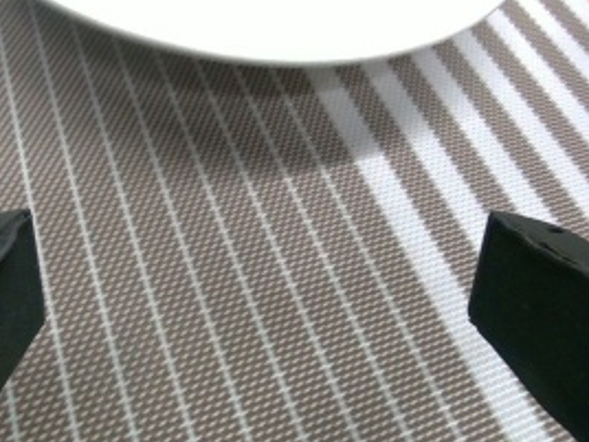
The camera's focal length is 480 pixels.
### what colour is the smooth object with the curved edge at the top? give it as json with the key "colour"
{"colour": "white"}

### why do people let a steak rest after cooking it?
resting helps the meat hold on to its juices when you cut it.

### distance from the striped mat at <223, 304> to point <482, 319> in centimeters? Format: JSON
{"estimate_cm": 6.3}

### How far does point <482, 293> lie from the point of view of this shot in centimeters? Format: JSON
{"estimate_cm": 9.8}

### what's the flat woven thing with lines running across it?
it looks like a woven placemat or piece of fabric.

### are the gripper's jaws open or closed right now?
open

